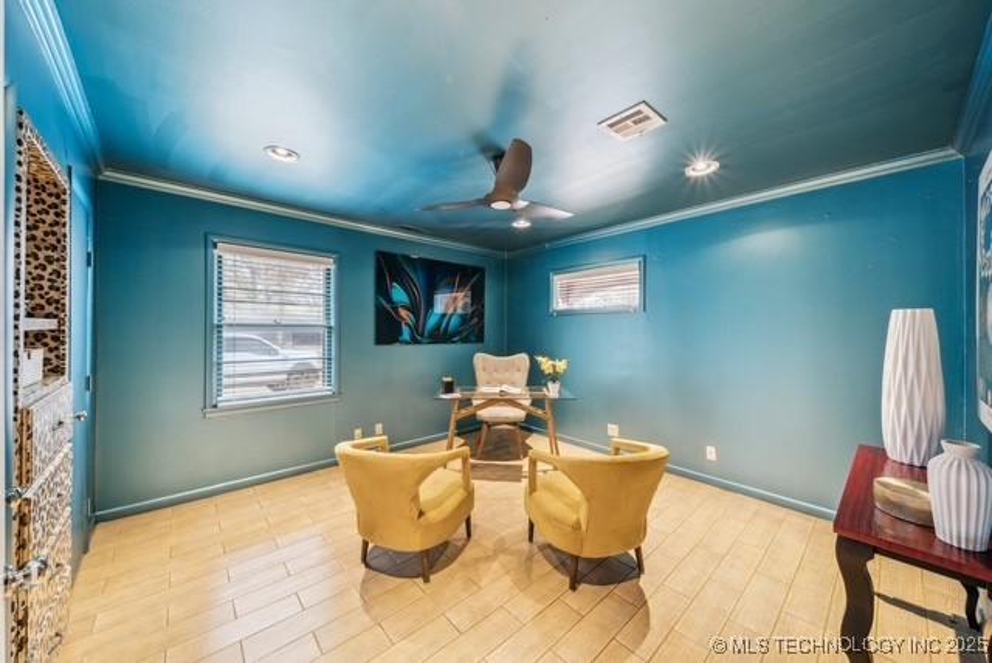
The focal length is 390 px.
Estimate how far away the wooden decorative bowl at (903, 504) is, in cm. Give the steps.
Edge pixels: (872, 493), (931, 507)
True size ≈ 20.6 cm
Size in pixels = sqrt((931 - 872)^2 + (507 - 493)^2) = 61 px
Depth = focal length * true size / size in pixels = 390 * 20.6 / 61 = 131.7 cm
